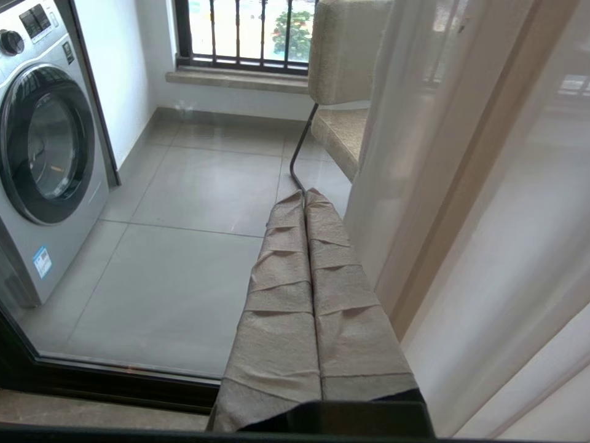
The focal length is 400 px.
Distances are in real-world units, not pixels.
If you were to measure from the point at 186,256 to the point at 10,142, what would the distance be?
0.645m

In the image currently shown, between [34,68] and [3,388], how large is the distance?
2.741ft

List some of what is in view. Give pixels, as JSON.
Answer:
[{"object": "see-through sheer", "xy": [496, 203]}]

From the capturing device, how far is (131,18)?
1616 millimetres

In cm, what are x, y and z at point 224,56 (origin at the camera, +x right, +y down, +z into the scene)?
(-33.6, -78.0, 189.0)

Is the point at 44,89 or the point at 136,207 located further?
the point at 136,207

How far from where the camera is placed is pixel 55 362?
39.56 inches

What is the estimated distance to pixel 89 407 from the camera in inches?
38.89

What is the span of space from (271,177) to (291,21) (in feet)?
2.321

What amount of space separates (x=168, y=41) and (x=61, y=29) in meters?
0.687

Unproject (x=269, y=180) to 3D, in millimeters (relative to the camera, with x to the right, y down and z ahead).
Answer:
(-108, -171, 1717)

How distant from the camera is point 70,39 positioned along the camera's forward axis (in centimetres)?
115.9

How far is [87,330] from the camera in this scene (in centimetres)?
117.0

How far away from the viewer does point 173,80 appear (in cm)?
186.0

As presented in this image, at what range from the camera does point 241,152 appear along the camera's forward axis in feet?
5.975

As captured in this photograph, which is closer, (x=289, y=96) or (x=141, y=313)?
(x=141, y=313)

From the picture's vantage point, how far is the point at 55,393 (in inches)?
39.33
